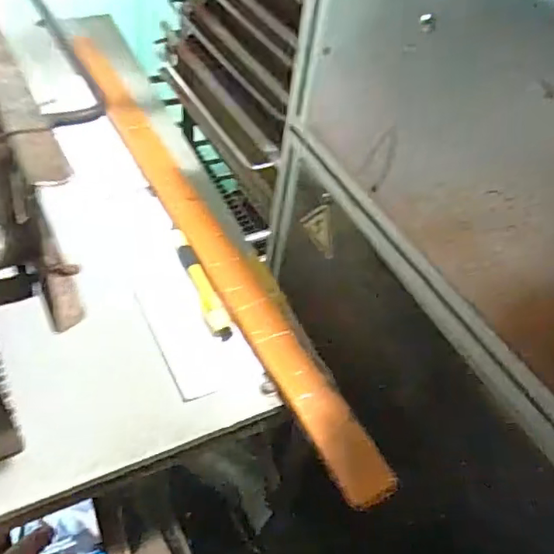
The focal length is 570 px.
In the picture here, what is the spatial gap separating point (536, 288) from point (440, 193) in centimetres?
8.2

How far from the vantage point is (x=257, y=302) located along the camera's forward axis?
0.43 meters

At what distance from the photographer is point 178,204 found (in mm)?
508

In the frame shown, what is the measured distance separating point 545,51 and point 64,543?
51.4 cm

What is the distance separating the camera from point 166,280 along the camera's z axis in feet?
1.48

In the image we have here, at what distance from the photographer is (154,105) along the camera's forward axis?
629mm

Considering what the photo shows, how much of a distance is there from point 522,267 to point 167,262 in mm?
272

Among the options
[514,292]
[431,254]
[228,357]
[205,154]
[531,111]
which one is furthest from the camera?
[205,154]

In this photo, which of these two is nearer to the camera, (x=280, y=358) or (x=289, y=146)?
(x=280, y=358)

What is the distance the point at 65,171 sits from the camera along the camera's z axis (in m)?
0.20

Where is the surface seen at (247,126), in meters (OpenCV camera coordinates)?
(-0.037, -0.194, 0.730)

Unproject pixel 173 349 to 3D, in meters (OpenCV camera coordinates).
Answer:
(-0.076, 0.053, 0.415)

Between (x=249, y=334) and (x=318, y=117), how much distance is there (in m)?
0.18

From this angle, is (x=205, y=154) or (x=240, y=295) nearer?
(x=240, y=295)

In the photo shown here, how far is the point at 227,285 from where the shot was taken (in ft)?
1.45

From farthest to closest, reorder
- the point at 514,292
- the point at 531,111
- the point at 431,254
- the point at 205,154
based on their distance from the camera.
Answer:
the point at 205,154 → the point at 431,254 → the point at 514,292 → the point at 531,111

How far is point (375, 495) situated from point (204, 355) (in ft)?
0.50

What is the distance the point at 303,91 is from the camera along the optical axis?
0.45 metres

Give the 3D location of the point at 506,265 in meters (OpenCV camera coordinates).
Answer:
(0.127, -0.006, 0.314)

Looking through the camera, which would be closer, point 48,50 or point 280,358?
point 280,358

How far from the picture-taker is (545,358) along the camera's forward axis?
31.1 centimetres

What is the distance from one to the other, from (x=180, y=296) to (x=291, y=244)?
14.7cm

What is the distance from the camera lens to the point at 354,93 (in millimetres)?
393
